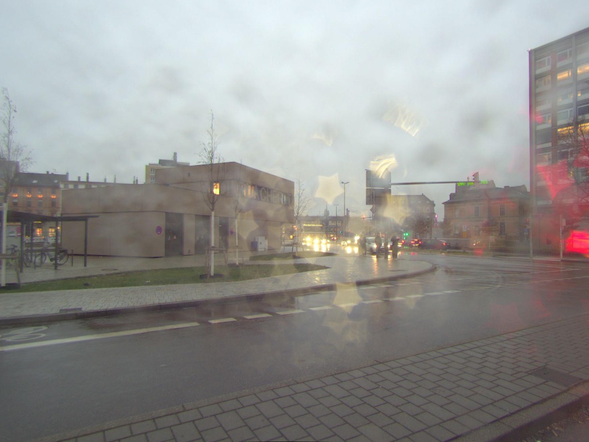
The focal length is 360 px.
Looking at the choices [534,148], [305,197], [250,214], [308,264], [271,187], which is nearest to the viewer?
[308,264]

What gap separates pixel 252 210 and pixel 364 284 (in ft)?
80.2

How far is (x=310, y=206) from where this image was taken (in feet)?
85.9

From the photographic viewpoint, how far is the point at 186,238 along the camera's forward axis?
25612 millimetres

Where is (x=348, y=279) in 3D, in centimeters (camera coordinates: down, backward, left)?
(171, -1115, -165)

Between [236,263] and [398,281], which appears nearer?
[398,281]

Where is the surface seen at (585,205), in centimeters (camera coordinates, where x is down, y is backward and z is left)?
(-104, -2631, -2084)

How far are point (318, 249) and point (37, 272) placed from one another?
21.5m

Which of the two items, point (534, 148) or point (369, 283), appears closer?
point (369, 283)

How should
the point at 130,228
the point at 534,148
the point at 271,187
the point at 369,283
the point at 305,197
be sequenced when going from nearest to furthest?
the point at 369,283 < the point at 130,228 < the point at 305,197 < the point at 271,187 < the point at 534,148

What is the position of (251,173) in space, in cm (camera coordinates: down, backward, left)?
(-429, -3417, 409)

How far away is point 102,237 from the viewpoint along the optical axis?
24.4 meters

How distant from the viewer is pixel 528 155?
243ft

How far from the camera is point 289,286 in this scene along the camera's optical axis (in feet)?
31.8

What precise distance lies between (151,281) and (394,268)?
9103 mm

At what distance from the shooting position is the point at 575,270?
25.1 meters

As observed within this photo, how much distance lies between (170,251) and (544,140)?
76.3 metres

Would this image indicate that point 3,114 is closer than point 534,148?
Yes

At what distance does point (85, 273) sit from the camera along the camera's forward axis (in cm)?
1510

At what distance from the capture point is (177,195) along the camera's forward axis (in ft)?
81.5

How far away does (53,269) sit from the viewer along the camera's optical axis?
1582 centimetres

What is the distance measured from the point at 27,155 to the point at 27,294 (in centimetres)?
455

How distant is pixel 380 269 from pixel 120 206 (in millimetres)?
17858
